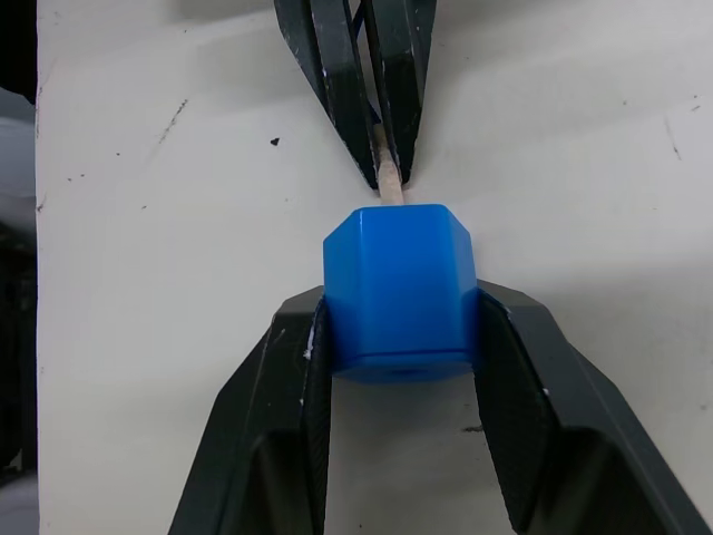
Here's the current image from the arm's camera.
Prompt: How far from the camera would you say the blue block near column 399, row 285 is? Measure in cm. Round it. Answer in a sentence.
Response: The blue block near column 399, row 285 is at a depth of 8 cm.

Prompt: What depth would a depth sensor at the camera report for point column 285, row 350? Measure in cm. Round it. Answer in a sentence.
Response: In this image, the depth of point column 285, row 350 is roughly 7 cm.

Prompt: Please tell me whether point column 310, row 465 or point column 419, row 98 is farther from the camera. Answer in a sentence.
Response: Between point column 310, row 465 and point column 419, row 98, the greater distance from the camera belongs to point column 419, row 98.

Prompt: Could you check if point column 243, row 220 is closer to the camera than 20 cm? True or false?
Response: True

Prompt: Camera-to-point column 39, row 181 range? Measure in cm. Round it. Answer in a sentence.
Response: The picture puts point column 39, row 181 at a depth of 12 cm.

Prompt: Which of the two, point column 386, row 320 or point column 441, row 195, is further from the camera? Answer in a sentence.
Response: Ranking point column 386, row 320 and point column 441, row 195 by depth, the farther comes out as point column 441, row 195.

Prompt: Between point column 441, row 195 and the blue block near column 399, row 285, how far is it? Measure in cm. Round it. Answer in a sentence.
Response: A straight line from the blue block near column 399, row 285 to point column 441, row 195 would be 4 cm long.

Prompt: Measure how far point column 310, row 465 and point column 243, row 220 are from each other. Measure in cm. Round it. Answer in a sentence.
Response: Between point column 310, row 465 and point column 243, row 220, the distance is 7 cm.

